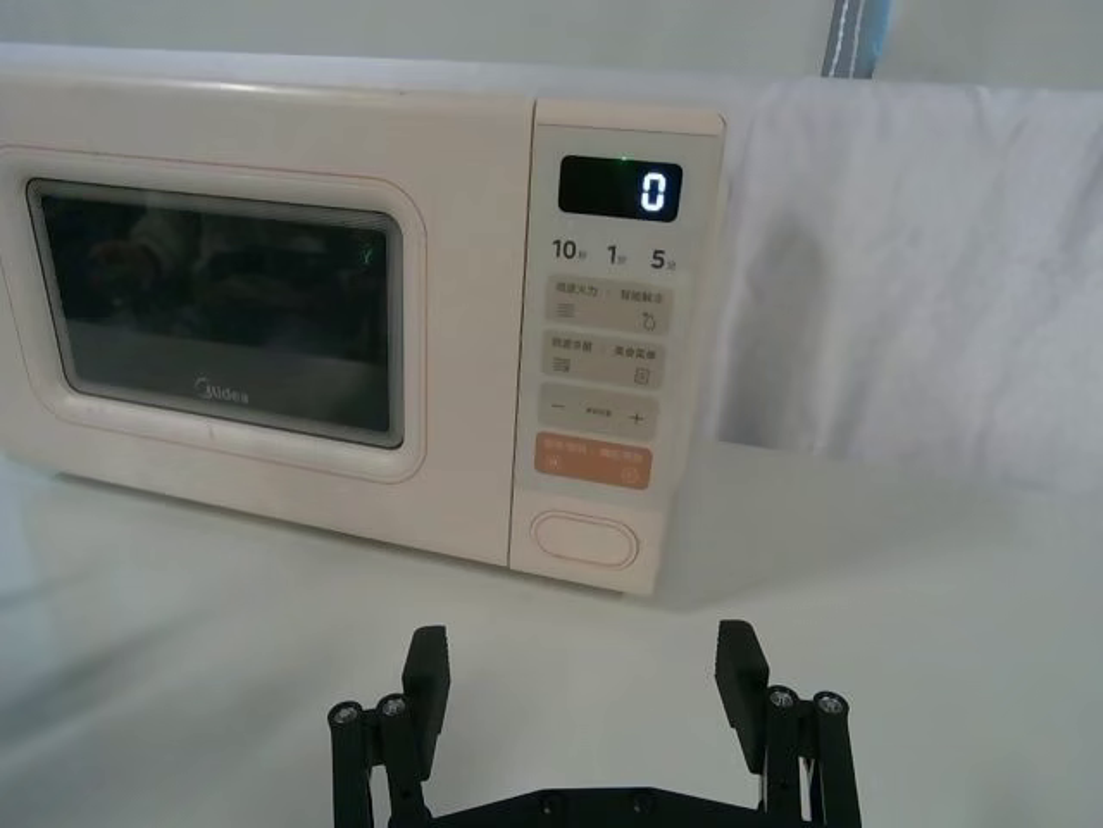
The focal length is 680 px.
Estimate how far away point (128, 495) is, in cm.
43.7
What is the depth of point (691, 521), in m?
0.468
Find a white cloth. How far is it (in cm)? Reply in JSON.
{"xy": [914, 259], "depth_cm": 59.3}
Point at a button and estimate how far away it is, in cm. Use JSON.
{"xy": [586, 540], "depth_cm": 35.8}
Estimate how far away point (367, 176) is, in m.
0.315
